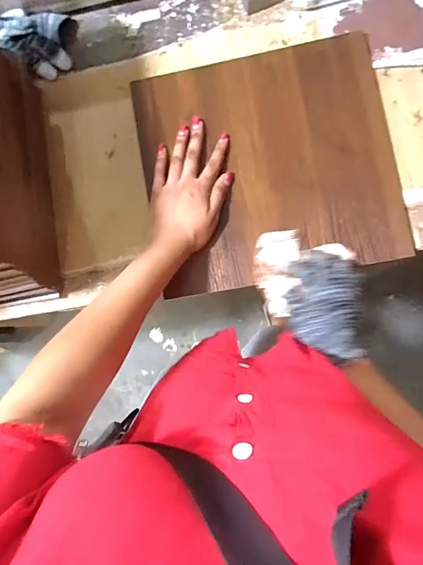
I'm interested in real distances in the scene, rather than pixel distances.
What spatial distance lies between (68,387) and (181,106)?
0.416m

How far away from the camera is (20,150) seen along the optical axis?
471mm

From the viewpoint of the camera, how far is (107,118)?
556mm

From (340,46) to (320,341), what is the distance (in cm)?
41.0

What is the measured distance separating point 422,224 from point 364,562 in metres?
0.450

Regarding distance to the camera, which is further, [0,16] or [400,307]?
[400,307]

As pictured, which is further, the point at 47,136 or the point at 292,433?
the point at 47,136

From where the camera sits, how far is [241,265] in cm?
50.2

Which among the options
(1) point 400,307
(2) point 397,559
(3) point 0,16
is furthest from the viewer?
(1) point 400,307

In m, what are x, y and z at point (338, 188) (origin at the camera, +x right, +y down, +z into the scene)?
(0.171, -0.125, 0.506)

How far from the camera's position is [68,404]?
31.5cm

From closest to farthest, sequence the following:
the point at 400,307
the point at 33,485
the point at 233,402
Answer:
the point at 33,485 < the point at 233,402 < the point at 400,307

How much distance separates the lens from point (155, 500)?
0.640ft

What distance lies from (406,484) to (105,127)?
55.5 centimetres

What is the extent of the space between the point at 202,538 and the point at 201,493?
0.102 meters

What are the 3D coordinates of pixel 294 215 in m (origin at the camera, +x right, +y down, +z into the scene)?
(0.112, -0.090, 0.506)

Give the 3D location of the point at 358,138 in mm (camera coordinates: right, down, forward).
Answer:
(198, -194, 511)

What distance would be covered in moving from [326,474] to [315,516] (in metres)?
0.026

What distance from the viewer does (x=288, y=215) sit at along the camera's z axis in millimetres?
507

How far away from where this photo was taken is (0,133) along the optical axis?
0.435 m

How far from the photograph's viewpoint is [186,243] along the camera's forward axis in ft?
1.505

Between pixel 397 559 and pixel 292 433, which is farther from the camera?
pixel 292 433

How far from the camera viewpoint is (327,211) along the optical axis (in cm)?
50.2
